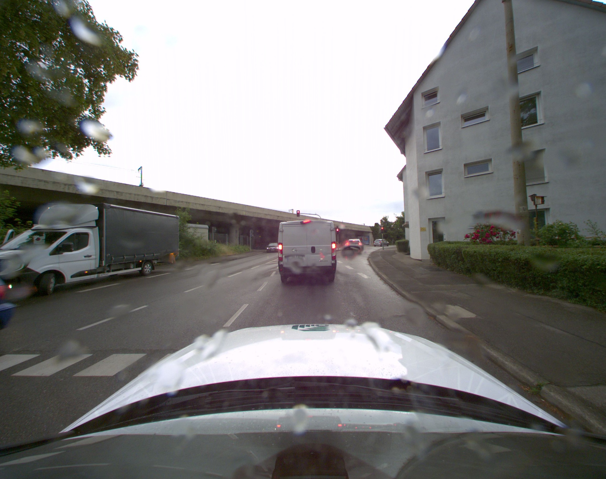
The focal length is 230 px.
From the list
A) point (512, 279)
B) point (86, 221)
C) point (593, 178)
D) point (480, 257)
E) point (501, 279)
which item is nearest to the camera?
point (512, 279)

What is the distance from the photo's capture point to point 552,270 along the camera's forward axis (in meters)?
4.66

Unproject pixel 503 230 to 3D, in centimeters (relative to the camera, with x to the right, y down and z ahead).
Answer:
(694, -27, 800)

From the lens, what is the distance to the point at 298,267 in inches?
309

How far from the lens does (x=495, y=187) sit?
37.3ft

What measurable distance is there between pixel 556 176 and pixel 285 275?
12723 millimetres

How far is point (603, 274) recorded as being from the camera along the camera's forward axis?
3.77m

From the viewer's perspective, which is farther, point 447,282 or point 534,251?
point 447,282

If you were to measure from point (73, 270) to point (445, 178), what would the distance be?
17.2 meters

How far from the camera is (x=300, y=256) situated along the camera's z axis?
7.84 meters

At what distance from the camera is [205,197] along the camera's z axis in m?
31.4

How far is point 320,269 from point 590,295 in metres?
5.98

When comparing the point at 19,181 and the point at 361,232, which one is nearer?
the point at 19,181

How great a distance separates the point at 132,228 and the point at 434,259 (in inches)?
569

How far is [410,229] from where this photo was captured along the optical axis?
52.6 ft

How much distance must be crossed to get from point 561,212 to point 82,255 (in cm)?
1962

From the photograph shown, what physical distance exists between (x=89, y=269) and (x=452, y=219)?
16.8 meters

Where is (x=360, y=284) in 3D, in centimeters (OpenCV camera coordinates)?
(175, 153, 751)

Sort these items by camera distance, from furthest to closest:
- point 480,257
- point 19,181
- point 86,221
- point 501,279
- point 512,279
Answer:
1. point 19,181
2. point 86,221
3. point 480,257
4. point 501,279
5. point 512,279

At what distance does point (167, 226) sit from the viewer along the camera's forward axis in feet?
42.3

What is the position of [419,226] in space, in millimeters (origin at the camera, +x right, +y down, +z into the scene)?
(6705, -662, 13560)

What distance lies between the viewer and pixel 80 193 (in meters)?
21.9

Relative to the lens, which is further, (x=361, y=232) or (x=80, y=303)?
(x=361, y=232)
